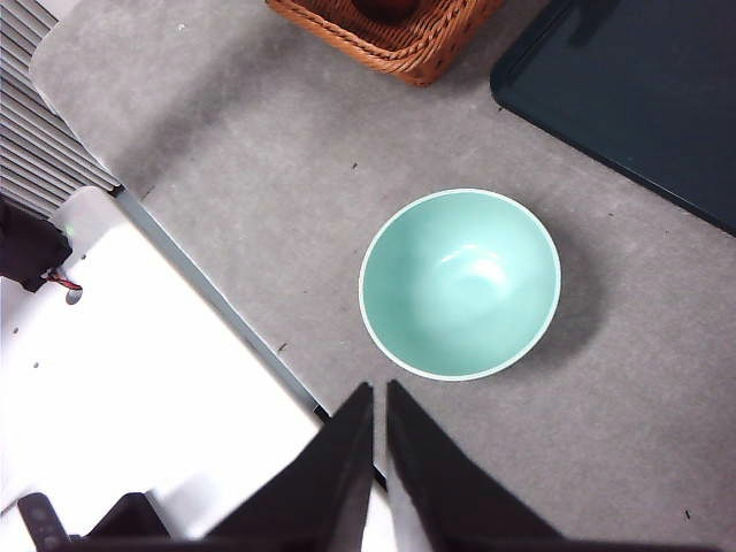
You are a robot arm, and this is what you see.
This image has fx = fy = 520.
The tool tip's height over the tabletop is twenty-two centimetres.
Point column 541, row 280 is three centimetres above the tabletop.
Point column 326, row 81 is zero centimetres above the tabletop.
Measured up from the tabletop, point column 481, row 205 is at four centimetres.
